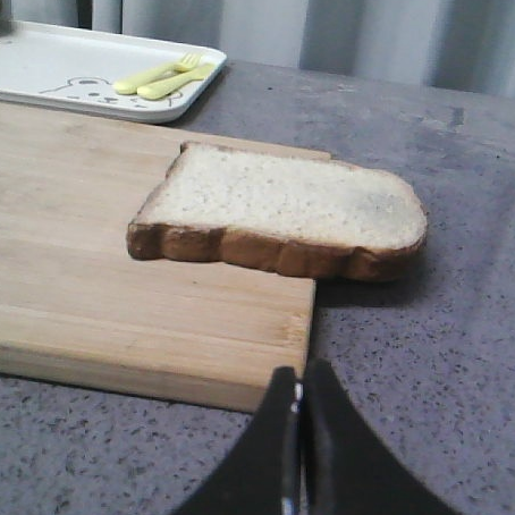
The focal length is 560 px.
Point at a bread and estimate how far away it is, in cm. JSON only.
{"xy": [289, 216], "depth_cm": 26.8}
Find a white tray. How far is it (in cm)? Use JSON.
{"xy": [44, 65], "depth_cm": 55.1}
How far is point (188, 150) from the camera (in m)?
0.322
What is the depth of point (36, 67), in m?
0.543
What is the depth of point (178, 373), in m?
0.195
